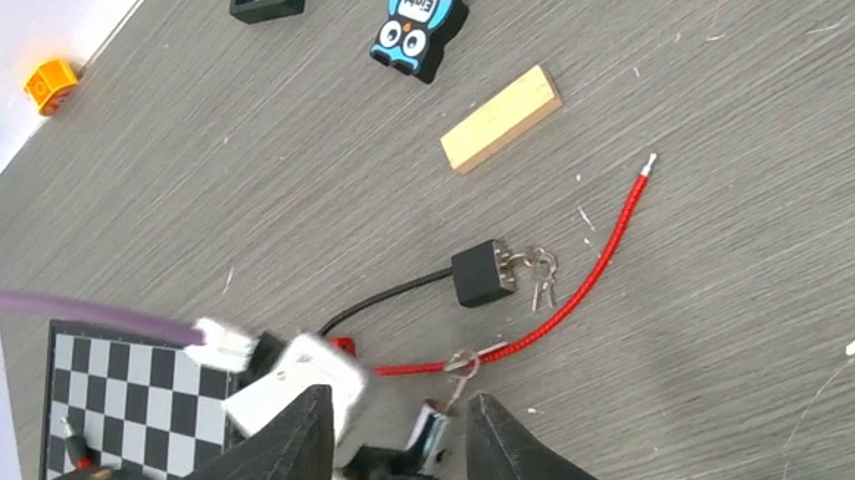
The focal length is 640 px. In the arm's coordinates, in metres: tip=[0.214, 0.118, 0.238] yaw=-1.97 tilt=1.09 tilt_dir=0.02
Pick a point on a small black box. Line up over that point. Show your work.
Small black box: pixel (483, 279)
Going straight down, the gripper lands at: (671, 393)
Gap right in the picture ≈ -0.099 m
Gap up in the picture ≈ 0.066 m
Picture right, in the arm's axes = (cos(yaw), sin(yaw)) = (cos(-1.97), sin(-1.97)) = (-0.389, -0.921)
Picture up, in the arm's axes = (-sin(yaw), cos(yaw)) = (0.921, -0.389)
Move = gap right × picture right + gap up × picture up = -0.099 × (-0.389, -0.921) + 0.066 × (0.921, -0.389) = (0.099, 0.066) m
Target = tip + move = (0.214, 0.118) + (0.099, 0.066) = (0.313, 0.184) m
Length of the move = √(0.099² + 0.066²) = 0.119 m
Already lined up (within 0.02 m)? 0.119 ≥ 0.02, so no
